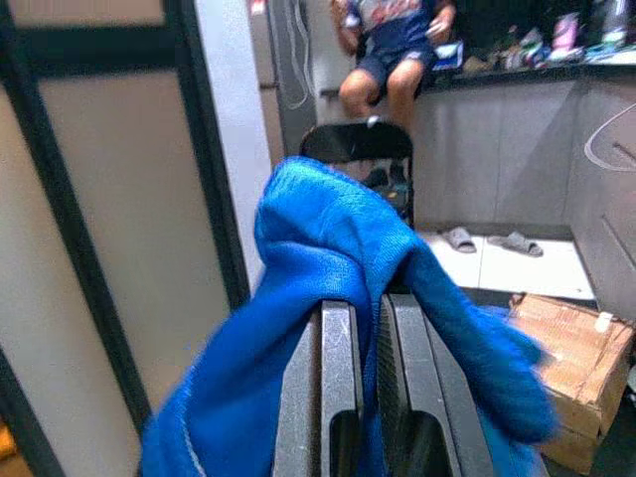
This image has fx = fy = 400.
Of the spot at x=216, y=452 and the panelled partition at x=110, y=220, the shallower in depth is the spot at x=216, y=452.
Depth-wise, the spot at x=249, y=105 exceeds the spot at x=397, y=282 by 36.3 inches.
The estimated depth of the spot at x=544, y=409 from the camera is 3.8 inches.
The spot at x=427, y=351 lies at roughly 3.0 inches from the camera.
The distance between the lens and the spot at x=129, y=244 is 32.4 inches.
